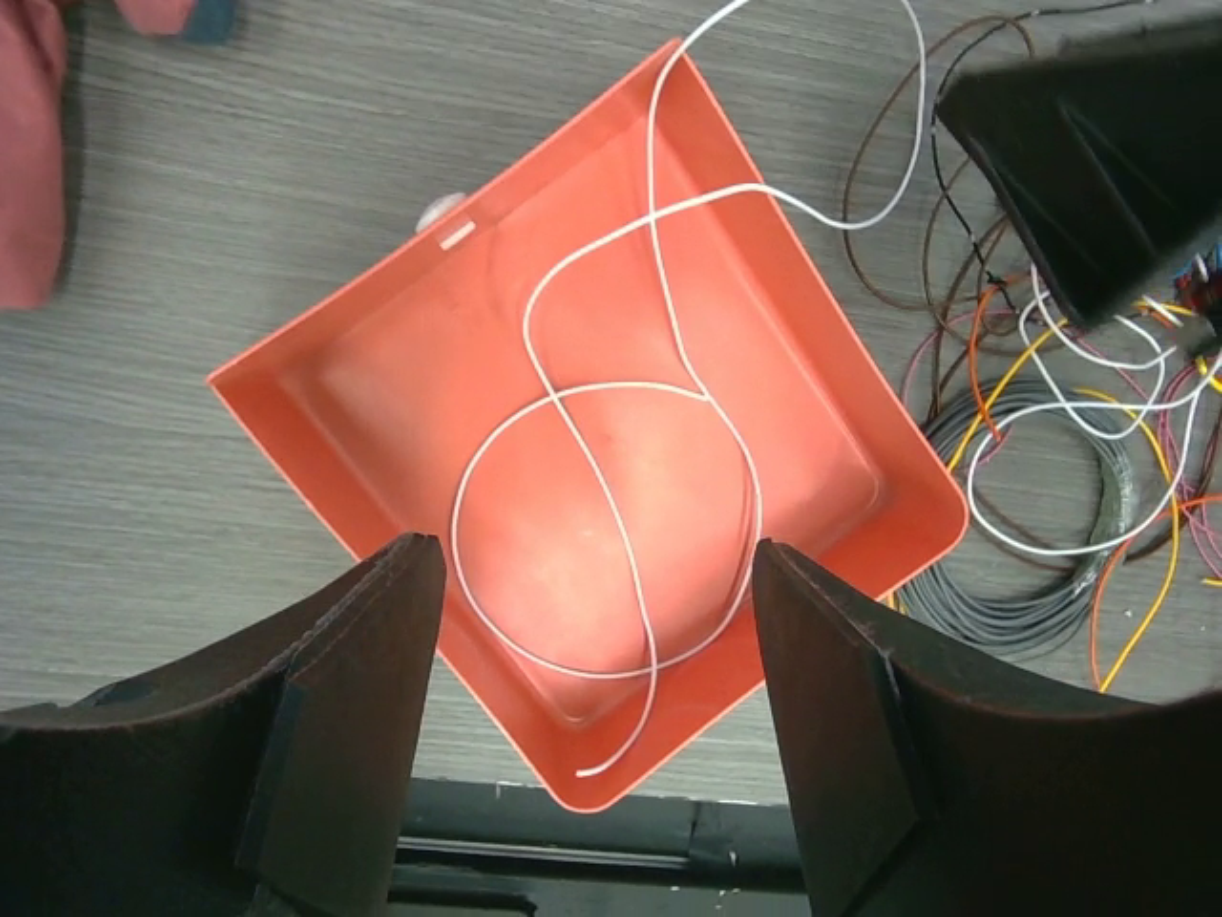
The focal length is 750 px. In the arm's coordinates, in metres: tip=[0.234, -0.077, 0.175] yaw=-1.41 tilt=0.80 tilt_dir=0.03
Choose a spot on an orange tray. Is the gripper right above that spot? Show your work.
Orange tray: at (371, 400)
Going straight down, the gripper lands at: (548, 473)
Offset right in the image ≈ -0.069 m
Offset up in the image ≈ 0.030 m
Image right, in the arm's axes = (cos(yaw), sin(yaw)) = (cos(-1.41), sin(-1.41)) = (0.160, -0.987)
Image up, in the arm's axes = (-sin(yaw), cos(yaw)) = (0.987, 0.160)
Move = offset right × image right + offset up × image up = -0.069 × (0.160, -0.987) + 0.030 × (0.987, 0.160) = (0.019, 0.073) m
Goal = tip + move = (0.234, -0.077) + (0.019, 0.073) = (0.253, -0.004) m
Length of the move = √(0.019² + 0.073²) = 0.075 m
Lined up (within 0.02 m)? 0.075 ≥ 0.02, so no
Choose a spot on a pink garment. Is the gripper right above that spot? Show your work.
Pink garment: at (35, 37)
Going straight down, the gripper lands at: (548, 473)
Offset right in the image ≈ -0.167 m
Offset up in the image ≈ 0.149 m
Image right, in the arm's axes = (cos(yaw), sin(yaw)) = (cos(-1.41), sin(-1.41)) = (0.160, -0.987)
Image up, in the arm's axes = (-sin(yaw), cos(yaw)) = (0.987, 0.160)
Move = offset right × image right + offset up × image up = -0.167 × (0.160, -0.987) + 0.149 × (0.987, 0.160) = (0.120, 0.189) m
Goal = tip + move = (0.234, -0.077) + (0.120, 0.189) = (0.354, 0.112) m
Length of the move = √(0.120² + 0.189²) = 0.224 m
Lined up (within 0.02 m)? 0.224 ≥ 0.02, so no
